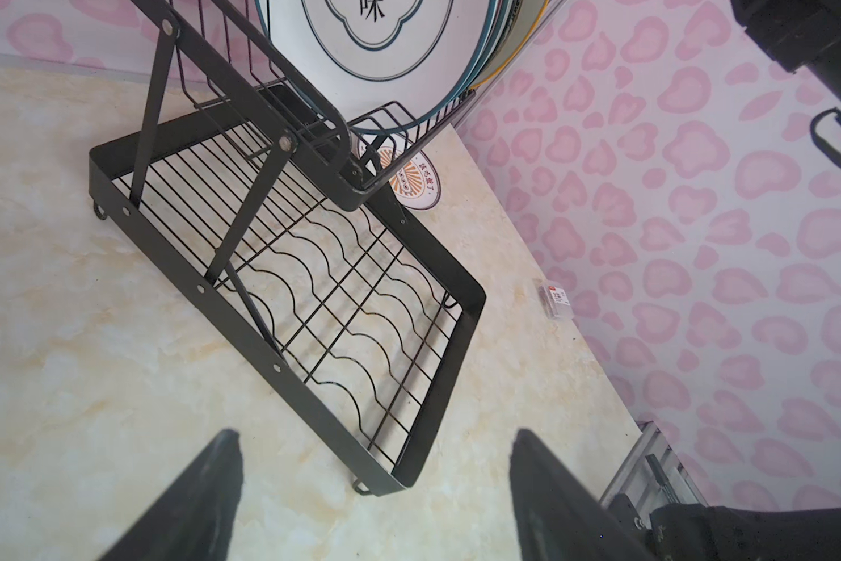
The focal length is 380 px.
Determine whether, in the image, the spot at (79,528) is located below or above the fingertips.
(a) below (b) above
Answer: a
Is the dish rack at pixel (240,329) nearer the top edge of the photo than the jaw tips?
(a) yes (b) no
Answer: a
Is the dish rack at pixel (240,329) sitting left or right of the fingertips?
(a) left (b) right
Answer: a
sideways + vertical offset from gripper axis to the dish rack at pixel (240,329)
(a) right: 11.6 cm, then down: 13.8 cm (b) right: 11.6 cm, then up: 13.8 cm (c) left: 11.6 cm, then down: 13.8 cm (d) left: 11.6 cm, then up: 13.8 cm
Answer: c
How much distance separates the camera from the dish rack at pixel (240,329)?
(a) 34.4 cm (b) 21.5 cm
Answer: a
